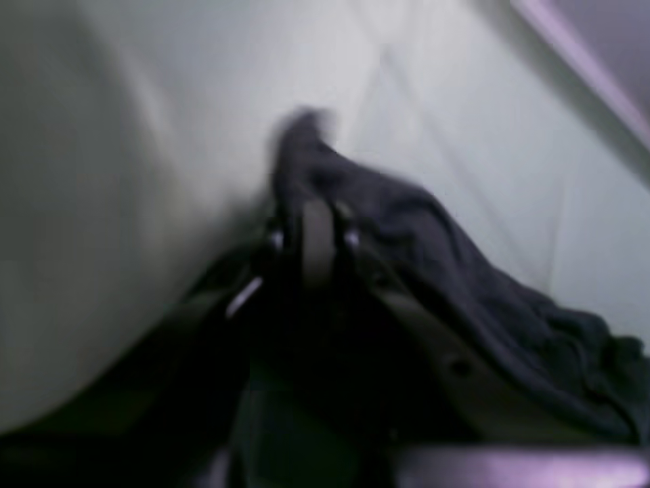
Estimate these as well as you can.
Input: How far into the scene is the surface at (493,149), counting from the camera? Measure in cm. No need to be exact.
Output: 38
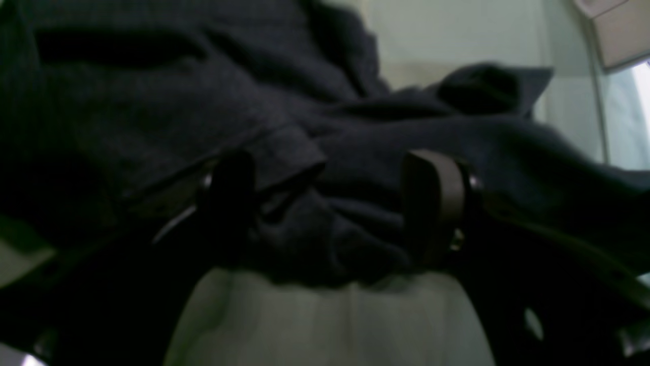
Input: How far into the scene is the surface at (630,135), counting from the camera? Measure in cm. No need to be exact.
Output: 39
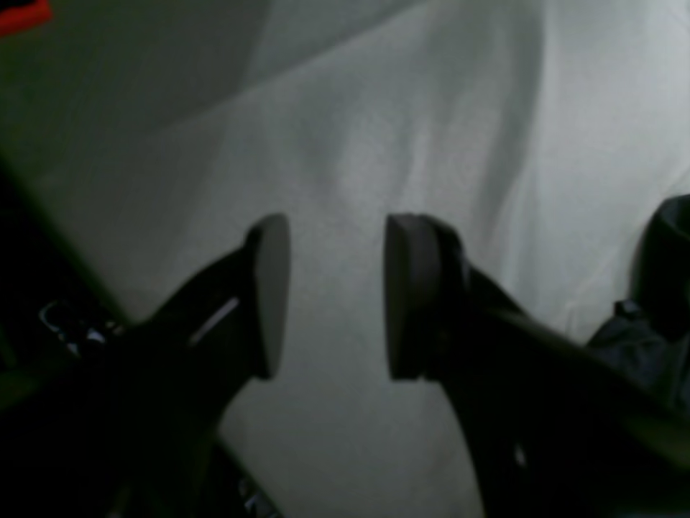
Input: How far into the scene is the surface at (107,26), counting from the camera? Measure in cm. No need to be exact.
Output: 17
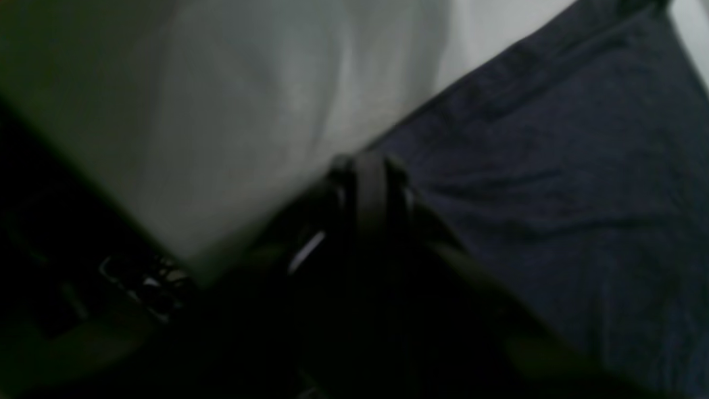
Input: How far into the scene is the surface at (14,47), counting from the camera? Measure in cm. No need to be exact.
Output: 19
